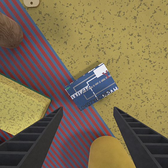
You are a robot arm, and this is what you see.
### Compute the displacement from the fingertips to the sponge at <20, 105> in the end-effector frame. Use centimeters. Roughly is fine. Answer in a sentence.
To bring the fingertips to the sponge at <20, 105>, the gripper must move 10 centimetres left, 0 centimetres up and 1 centimetre forward.

